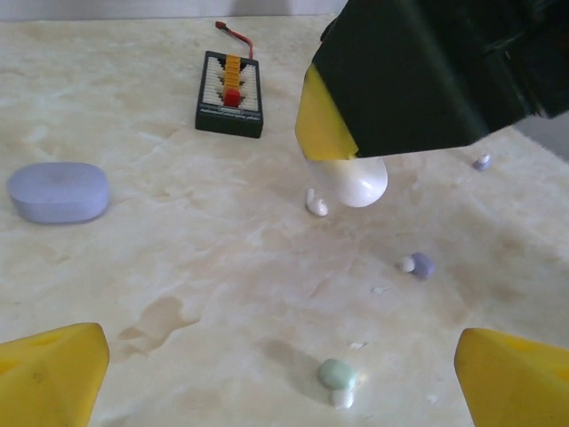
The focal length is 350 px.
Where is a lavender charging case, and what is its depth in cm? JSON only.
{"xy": [50, 193], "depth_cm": 22.5}
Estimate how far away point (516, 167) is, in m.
0.455
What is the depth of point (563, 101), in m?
0.097
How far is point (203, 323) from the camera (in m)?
0.218
